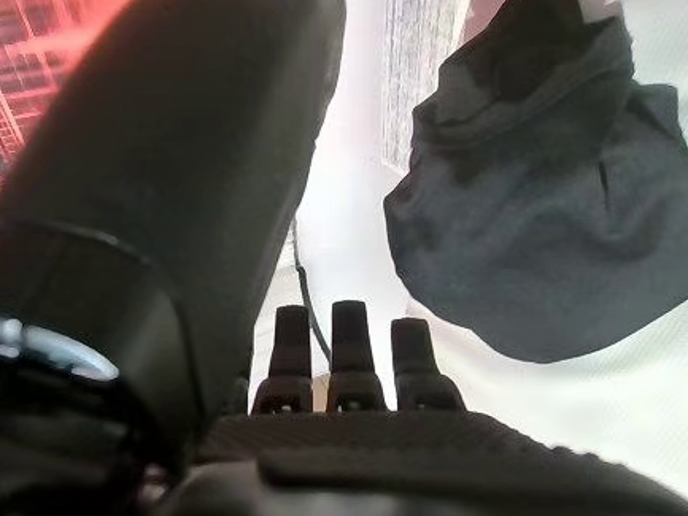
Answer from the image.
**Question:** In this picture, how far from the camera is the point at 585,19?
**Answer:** approximately 16 inches

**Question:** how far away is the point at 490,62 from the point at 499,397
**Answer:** approximately 14 inches

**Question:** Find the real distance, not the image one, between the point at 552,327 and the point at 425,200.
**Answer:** approximately 6 inches

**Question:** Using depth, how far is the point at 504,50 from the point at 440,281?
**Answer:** approximately 7 inches

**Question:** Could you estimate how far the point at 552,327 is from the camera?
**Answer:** approximately 15 inches

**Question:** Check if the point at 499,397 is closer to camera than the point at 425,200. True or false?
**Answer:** false

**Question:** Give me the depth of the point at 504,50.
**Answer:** approximately 16 inches

